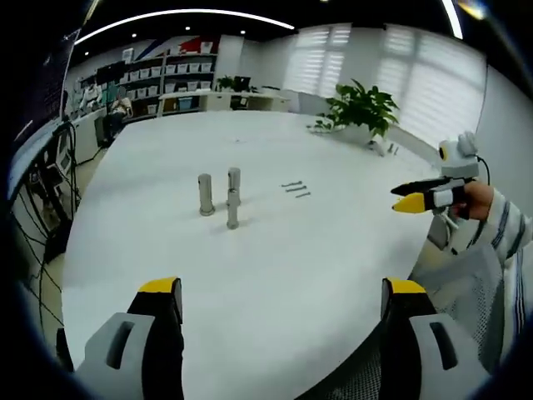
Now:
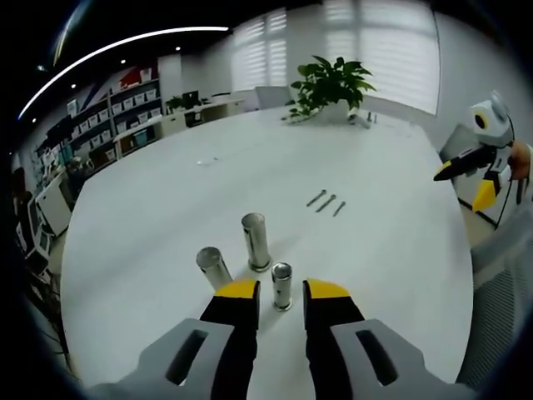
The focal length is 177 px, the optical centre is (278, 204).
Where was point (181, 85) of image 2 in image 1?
[236, 67]
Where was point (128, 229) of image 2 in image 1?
[159, 164]
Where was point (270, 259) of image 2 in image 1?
[238, 202]
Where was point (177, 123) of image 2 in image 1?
[222, 102]
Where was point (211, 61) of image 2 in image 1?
[270, 53]
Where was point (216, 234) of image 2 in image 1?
[215, 182]
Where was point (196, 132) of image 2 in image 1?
[233, 115]
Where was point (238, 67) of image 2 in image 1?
[294, 68]
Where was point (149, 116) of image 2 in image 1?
[198, 86]
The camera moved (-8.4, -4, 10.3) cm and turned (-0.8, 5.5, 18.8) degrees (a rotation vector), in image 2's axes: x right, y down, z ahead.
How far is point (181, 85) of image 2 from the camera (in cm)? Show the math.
In image 1: (236, 67)
Lens distortion: too large to triangulate
Depth ≈ 363.5 cm
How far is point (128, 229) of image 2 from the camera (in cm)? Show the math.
In image 1: (159, 164)
Lens distortion: too large to triangulate
Depth ≈ 22.0 cm
